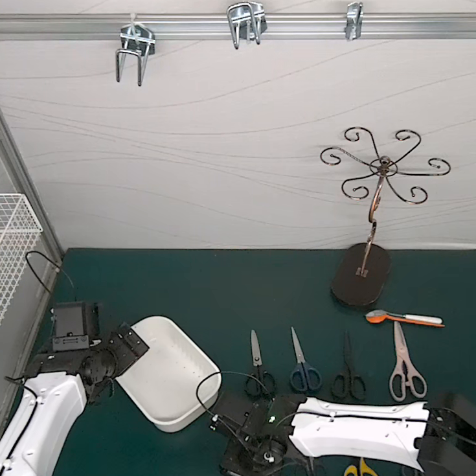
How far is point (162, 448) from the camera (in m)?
0.922
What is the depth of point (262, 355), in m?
1.036
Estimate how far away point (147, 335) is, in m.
1.025
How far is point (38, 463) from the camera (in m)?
0.468
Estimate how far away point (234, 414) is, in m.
0.690
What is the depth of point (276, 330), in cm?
108.1
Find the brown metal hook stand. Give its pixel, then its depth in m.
(353, 283), 1.170 m
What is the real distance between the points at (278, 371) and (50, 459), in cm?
56.6
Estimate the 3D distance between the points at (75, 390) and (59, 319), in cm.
13.3
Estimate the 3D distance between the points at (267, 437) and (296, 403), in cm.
6.0
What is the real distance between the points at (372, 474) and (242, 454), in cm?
27.1
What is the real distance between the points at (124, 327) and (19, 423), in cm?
32.1
